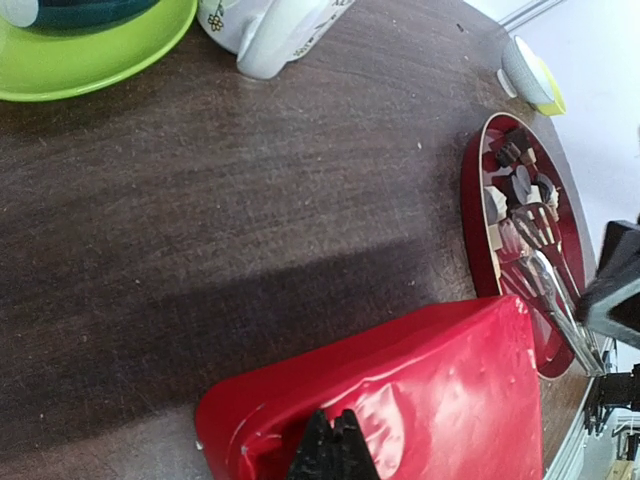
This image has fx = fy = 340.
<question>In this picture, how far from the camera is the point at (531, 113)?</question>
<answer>47.1 centimetres</answer>
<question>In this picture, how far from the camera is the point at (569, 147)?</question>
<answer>58.6 centimetres</answer>
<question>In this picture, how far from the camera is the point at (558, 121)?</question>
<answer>58.8 centimetres</answer>
